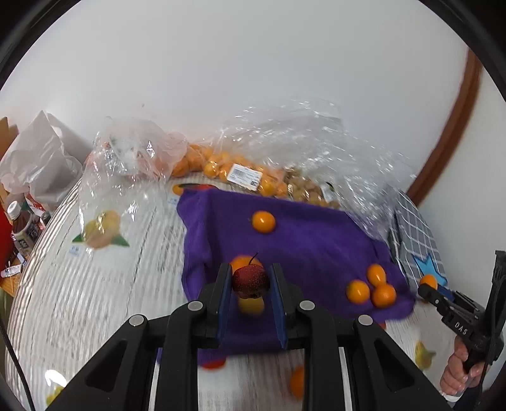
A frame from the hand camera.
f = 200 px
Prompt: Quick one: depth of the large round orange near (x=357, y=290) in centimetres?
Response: 22.0 cm or so.

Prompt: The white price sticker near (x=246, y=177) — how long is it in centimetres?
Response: It measures roughly 5.9 cm.

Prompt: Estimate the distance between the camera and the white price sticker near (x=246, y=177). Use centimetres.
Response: About 35.6 cm.

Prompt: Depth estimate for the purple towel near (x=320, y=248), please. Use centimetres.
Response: That's 29.6 cm.

